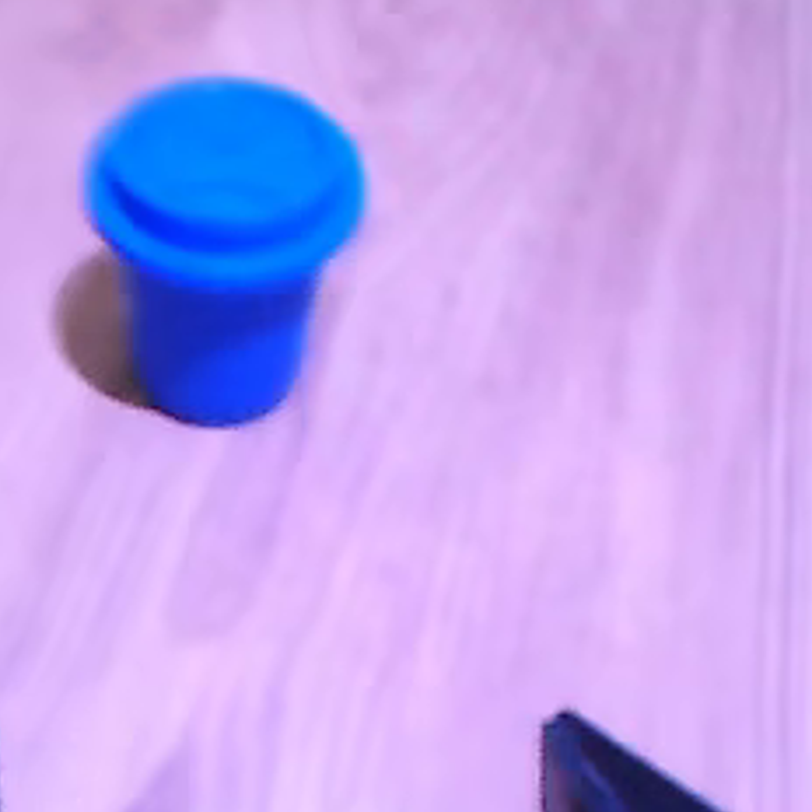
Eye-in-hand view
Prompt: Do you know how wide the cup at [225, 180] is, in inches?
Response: 1.2

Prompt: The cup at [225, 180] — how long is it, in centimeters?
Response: 4.6

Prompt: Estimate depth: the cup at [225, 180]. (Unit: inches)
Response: 7.9

